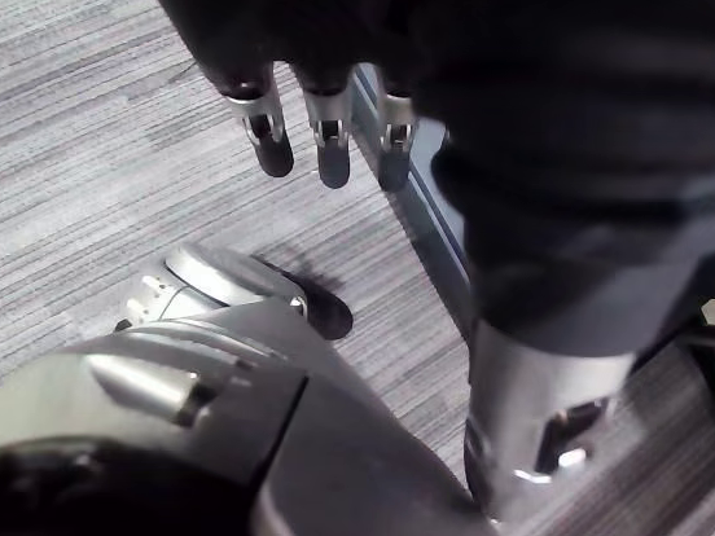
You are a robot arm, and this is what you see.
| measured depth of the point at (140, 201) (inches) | 21.3 |
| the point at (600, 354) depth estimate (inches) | 2.8 |
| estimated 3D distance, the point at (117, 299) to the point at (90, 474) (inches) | 19.6 |
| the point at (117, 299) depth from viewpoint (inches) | 20.6 |
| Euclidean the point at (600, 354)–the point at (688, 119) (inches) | 1.6 |
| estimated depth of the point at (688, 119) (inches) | 1.9 |
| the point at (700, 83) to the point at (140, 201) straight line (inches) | 23.5 |
